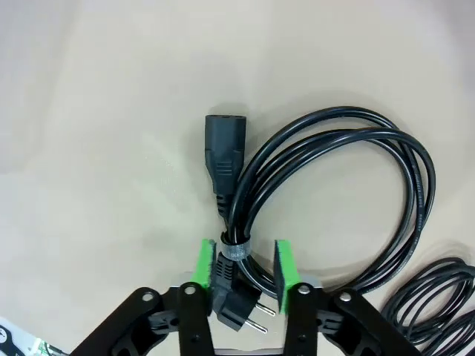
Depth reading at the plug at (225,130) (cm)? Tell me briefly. The plug at (225,130) sits 14.1 cm from the camera.
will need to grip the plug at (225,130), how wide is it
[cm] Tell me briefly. The width of the plug at (225,130) is 2.0 cm.
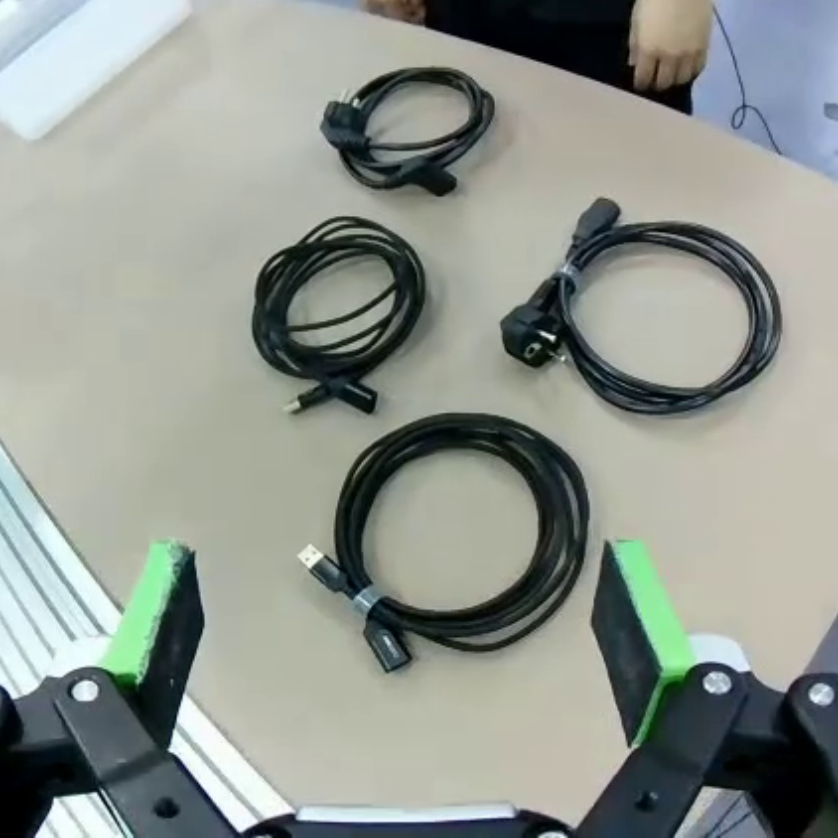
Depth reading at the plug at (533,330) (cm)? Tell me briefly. The plug at (533,330) sits 46.7 cm from the camera.
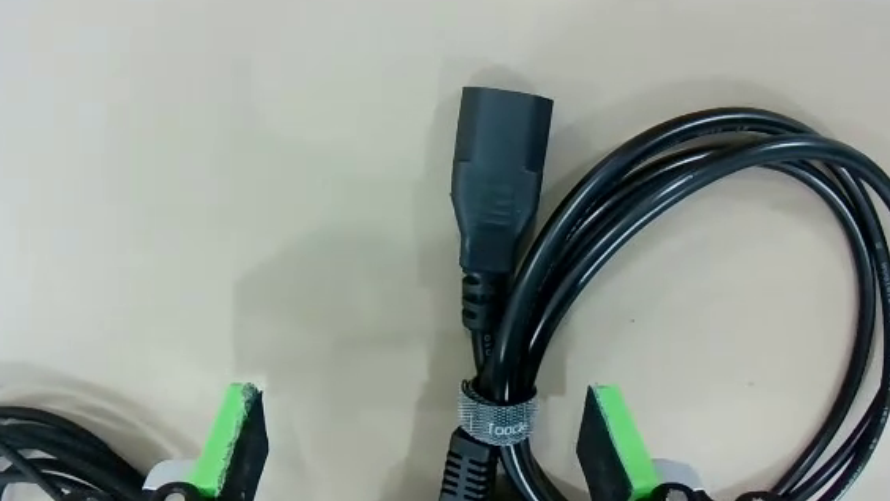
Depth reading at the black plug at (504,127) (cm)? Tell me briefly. The black plug at (504,127) sits 13.1 cm from the camera.
